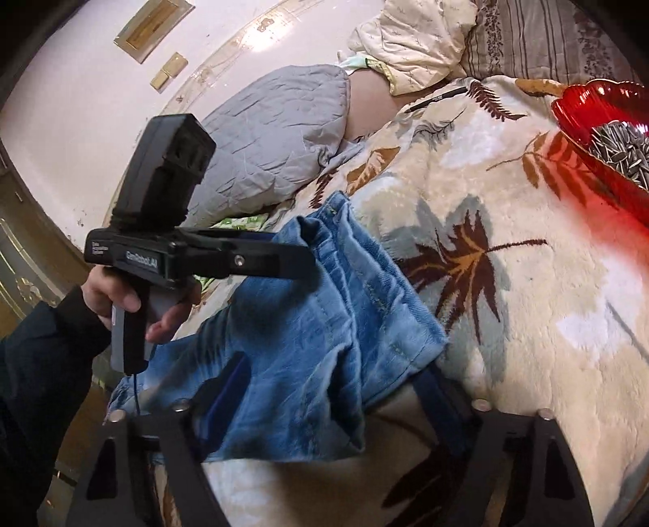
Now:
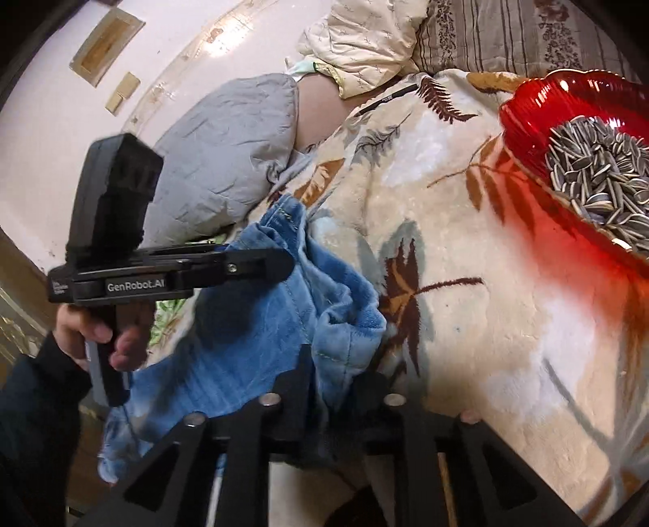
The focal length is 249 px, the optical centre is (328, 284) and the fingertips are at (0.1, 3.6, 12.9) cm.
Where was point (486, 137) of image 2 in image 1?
[536, 133]
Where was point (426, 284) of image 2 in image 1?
[495, 245]
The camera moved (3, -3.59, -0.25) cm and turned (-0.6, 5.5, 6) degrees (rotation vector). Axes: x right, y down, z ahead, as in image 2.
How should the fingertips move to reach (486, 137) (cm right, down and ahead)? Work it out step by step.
Same point in image 1: (536, 133)
Lens distortion: too large to triangulate
Estimated depth: about 16.0 cm
Right of the camera: about 14.1 cm
Down from the camera: about -13.1 cm
From the fingertips = (right, down, depth) - fingertips = (14.1, -13.1, 16.0) - (0.1, 3.6, 12.9) = (14.0, -16.7, 3.1) cm
Between the fingers? no
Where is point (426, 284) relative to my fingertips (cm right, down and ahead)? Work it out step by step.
Same point in image 1: (495, 245)
Lens distortion: too large to triangulate
Estimated depth: about 13.7 cm
Right of the camera: about 5.7 cm
Down from the camera: about 0.0 cm
From the fingertips = (right, down, depth) - fingertips = (5.7, 0.0, 13.7) - (0.1, 3.6, 12.9) = (5.6, -3.6, 0.8) cm
Between the fingers? no
